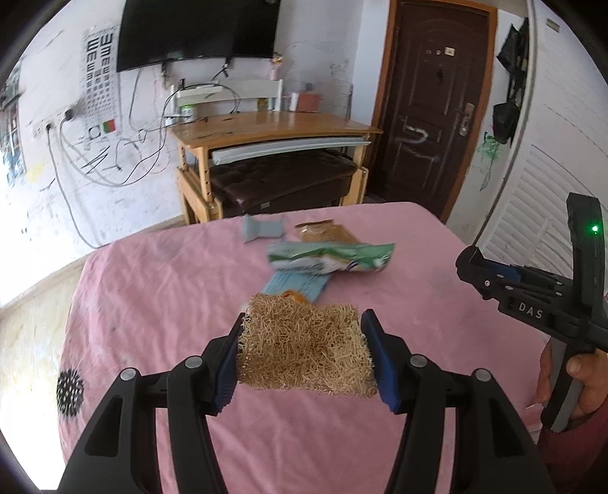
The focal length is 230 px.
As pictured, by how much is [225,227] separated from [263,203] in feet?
2.458

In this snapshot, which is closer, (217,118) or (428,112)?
(217,118)

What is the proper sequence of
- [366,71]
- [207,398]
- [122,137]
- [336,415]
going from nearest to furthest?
[207,398], [336,415], [122,137], [366,71]

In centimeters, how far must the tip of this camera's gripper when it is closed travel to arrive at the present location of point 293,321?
3.4

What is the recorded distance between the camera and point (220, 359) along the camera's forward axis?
0.077 m

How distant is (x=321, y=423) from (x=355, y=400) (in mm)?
32

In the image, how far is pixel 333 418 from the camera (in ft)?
0.465

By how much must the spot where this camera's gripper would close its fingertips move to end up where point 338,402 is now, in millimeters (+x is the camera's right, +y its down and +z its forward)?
(25, 74, 22)

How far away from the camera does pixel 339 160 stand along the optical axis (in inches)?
54.02

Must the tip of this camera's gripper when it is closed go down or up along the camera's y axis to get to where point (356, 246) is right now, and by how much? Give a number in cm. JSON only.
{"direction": "up", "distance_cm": 4.8}

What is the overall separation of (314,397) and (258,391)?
0.043m

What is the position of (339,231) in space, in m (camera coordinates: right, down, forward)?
(0.043, -0.034, 0.295)

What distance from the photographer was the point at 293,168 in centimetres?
117.9

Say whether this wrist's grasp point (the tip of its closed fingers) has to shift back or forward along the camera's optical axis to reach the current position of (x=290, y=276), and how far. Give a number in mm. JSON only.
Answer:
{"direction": "forward", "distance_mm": 103}

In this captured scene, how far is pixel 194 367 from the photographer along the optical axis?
0.070 metres

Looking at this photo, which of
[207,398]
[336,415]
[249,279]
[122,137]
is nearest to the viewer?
[207,398]

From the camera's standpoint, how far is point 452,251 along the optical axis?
1.034 feet

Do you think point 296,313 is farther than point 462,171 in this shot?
No

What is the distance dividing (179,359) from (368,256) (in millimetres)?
205

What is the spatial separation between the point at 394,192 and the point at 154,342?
204.1 cm

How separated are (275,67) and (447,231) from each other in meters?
1.504

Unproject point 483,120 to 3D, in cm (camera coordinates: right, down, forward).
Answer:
(115.6, -89.9, 98.1)

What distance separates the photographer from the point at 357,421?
140 millimetres

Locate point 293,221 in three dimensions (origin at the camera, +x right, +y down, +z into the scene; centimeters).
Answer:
(-1.7, -5.2, 32.3)

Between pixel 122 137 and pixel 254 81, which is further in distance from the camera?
pixel 254 81

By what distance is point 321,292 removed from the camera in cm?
23.5

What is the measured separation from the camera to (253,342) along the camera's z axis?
0.091 metres
